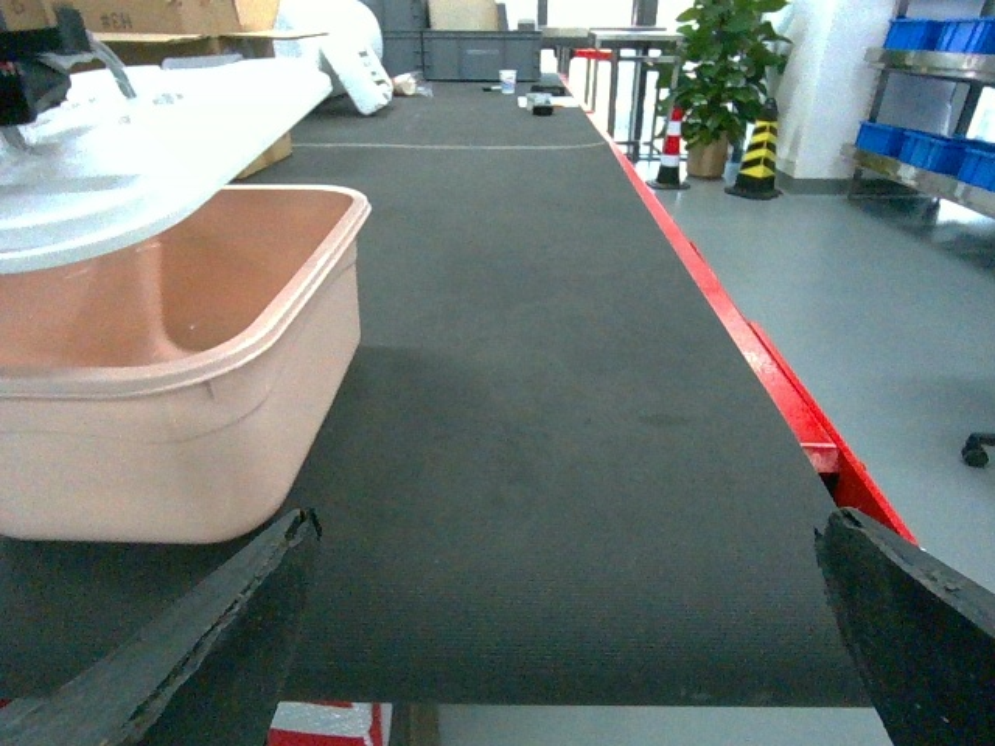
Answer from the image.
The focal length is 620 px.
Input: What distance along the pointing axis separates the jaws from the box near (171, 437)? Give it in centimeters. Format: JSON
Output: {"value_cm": 17.7}
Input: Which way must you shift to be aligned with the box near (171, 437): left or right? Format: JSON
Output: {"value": "left"}
